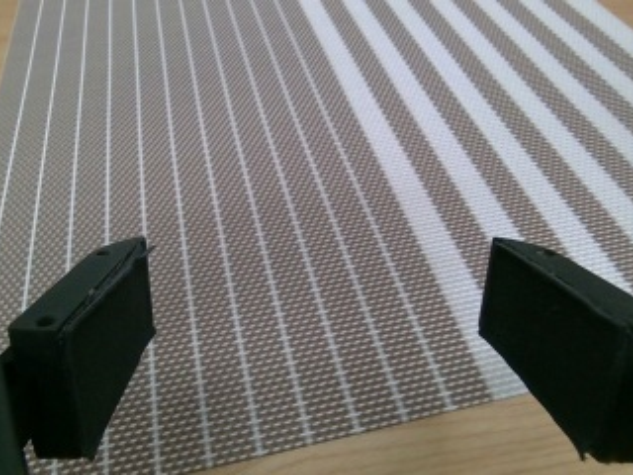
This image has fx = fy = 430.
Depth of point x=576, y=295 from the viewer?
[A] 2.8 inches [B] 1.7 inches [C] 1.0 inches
[A]
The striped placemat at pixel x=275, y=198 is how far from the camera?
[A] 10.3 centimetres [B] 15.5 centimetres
[B]
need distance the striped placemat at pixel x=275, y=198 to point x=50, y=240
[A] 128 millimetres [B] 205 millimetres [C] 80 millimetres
[C]
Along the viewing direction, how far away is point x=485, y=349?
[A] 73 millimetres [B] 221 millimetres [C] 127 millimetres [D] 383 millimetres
[C]
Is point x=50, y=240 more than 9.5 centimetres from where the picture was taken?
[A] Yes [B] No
[A]
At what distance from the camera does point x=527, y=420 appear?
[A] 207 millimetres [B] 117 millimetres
[B]
